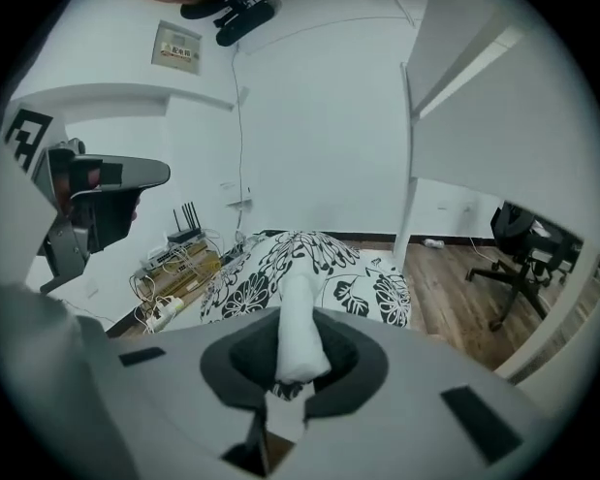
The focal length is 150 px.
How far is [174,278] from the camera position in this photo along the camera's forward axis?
0.66 meters

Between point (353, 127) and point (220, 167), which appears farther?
point (220, 167)

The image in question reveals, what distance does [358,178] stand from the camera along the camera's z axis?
106.5cm

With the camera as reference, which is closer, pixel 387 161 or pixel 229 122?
pixel 387 161

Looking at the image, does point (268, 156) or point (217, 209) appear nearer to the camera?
point (217, 209)

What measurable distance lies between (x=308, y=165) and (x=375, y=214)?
27.37 inches

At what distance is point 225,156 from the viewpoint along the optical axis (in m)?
1.09

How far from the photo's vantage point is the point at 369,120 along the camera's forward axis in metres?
0.84

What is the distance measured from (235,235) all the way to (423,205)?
5.318ft

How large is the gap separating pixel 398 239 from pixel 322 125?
1126mm

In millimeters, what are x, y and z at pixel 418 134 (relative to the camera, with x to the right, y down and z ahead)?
(201, -178, 176)

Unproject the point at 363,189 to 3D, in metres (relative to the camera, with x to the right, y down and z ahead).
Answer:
(0.504, -0.401, 1.088)

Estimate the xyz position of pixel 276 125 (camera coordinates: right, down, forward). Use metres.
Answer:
(-0.201, -1.005, 1.085)

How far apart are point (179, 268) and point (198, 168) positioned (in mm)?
746

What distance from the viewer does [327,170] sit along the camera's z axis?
44.19 inches

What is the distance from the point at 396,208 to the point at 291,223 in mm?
966

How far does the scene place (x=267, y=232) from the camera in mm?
1606

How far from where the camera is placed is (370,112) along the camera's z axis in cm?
80.6

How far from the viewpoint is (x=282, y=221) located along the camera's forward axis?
58.82 inches

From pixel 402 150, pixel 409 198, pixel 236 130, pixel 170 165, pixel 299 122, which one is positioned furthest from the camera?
pixel 236 130

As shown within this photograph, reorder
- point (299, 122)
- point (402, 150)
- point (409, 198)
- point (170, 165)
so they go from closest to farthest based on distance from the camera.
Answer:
1. point (409, 198)
2. point (170, 165)
3. point (402, 150)
4. point (299, 122)

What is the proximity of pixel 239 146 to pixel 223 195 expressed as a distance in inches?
20.24

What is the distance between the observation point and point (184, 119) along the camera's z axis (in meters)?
0.70
